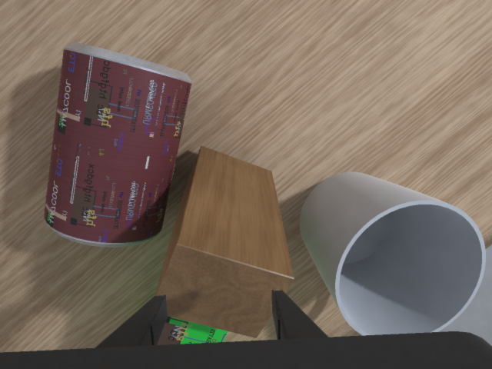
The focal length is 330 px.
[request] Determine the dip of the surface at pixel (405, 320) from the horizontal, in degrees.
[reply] 88°.
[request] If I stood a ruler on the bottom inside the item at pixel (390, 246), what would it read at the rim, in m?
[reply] 0.090m.
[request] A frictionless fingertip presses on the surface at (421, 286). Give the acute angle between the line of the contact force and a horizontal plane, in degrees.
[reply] 3°.
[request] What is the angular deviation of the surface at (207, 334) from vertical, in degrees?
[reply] 90°.
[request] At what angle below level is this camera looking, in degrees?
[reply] 73°.
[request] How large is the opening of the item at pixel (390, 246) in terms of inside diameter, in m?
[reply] 0.091m.
